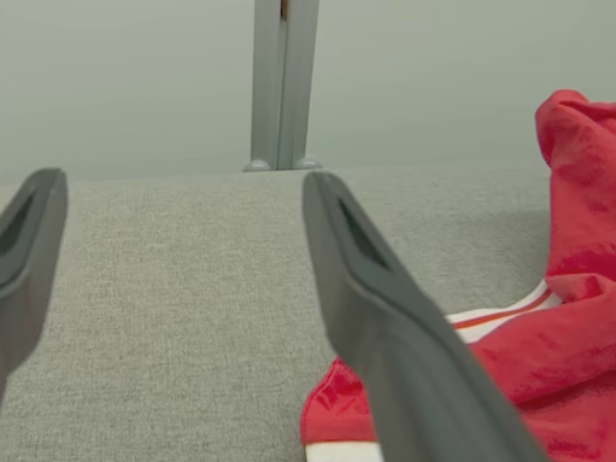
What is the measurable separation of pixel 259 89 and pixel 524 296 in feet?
1.572

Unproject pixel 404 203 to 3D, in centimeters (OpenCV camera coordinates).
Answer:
(6.8, -2.1, 45.9)

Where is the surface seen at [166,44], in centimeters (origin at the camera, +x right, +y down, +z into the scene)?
(-16.9, -23.0, 69.0)

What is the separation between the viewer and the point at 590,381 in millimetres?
302

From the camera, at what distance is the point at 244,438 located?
0.263 meters

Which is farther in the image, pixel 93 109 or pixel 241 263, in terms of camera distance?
pixel 93 109

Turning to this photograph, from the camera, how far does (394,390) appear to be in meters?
0.079

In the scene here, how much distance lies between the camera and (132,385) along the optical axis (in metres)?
0.277

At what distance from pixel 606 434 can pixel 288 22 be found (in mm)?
575

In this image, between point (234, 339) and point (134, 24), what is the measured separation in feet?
1.636

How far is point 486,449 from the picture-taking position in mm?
68

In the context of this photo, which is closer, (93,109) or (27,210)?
(27,210)

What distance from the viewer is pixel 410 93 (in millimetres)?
816

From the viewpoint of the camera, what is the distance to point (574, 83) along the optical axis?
86.9 cm

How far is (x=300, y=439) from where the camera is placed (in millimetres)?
267

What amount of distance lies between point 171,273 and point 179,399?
0.312 feet

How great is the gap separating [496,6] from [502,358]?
62.3cm

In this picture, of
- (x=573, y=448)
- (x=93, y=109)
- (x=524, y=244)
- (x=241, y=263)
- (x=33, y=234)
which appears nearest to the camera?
(x=33, y=234)

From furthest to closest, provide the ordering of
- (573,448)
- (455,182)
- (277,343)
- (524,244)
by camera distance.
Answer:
1. (455,182)
2. (524,244)
3. (277,343)
4. (573,448)

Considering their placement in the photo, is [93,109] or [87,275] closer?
[87,275]

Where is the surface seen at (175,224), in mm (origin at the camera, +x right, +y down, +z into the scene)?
(-90, -3, 400)

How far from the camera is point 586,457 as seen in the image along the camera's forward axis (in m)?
0.268

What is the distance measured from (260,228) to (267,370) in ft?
0.428
